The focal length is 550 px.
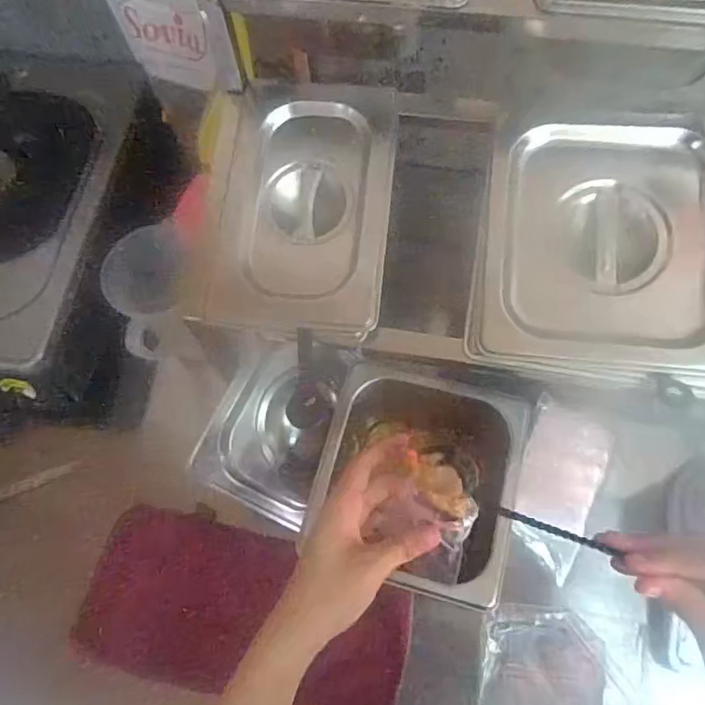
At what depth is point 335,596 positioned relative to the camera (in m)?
0.317

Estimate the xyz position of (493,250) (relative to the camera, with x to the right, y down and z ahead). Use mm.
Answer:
(92, -66, 360)

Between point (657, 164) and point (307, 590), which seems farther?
point (657, 164)

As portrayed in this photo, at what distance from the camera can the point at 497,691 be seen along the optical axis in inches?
18.49

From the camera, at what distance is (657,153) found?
0.358m

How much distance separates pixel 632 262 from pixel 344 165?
0.202m

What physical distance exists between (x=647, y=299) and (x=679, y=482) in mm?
264

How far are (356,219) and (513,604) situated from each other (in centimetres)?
35.8

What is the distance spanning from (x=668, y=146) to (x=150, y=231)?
17.87 inches

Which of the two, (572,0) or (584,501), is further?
(584,501)

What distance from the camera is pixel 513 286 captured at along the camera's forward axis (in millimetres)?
357

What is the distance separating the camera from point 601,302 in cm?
35.4

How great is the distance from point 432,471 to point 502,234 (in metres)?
0.160

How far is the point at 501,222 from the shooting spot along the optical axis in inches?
14.30

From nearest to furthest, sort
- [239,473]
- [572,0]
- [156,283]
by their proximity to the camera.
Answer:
[572,0] → [239,473] → [156,283]

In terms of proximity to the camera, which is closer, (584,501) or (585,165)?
(585,165)

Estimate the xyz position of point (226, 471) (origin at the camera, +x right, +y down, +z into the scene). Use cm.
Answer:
(-10.7, 10.2, 47.2)

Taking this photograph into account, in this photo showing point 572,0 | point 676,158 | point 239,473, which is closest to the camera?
point 572,0

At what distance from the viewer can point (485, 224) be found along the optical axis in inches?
14.35

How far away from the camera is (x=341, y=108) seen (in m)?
0.376

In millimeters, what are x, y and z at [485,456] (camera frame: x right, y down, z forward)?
(134, 106, 560)

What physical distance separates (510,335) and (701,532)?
28.0 cm

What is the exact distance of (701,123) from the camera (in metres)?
0.405
